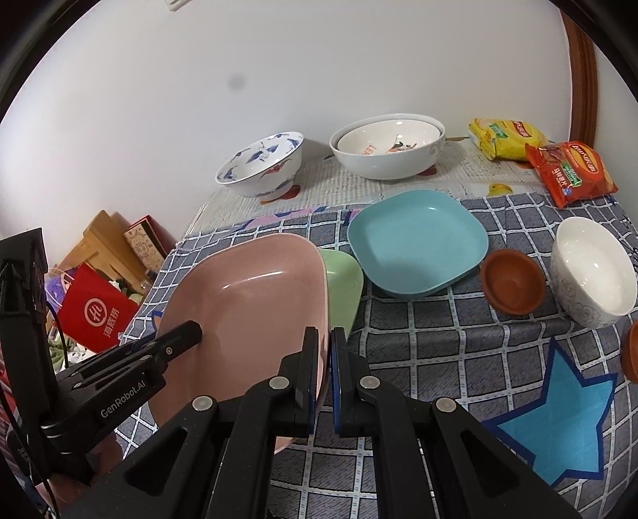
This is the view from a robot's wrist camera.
Question: what depth is the blue square plate at <417, 244> at
Answer: Approximately 26.6cm.

Question: how far is the surface at <494, 139> from the green plate at <343, 284> in real life
Answer: Approximately 36.0cm.

Question: What's the camera depth reading for the green plate at <343, 284>?
Answer: Approximately 23.1cm.

Question: Estimate depth: the surface at <176, 299>.
Answer: Approximately 17.5cm.

